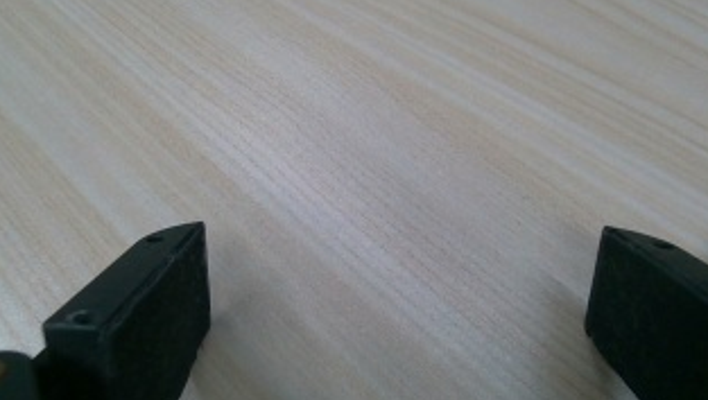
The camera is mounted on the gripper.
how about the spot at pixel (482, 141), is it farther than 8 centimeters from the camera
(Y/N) Y
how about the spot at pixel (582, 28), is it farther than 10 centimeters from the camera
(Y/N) Y
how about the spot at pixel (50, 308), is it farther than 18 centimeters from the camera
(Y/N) N
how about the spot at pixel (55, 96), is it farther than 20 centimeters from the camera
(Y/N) N
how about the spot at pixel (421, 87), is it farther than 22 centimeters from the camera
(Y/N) N
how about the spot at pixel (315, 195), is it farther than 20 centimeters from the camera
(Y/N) N
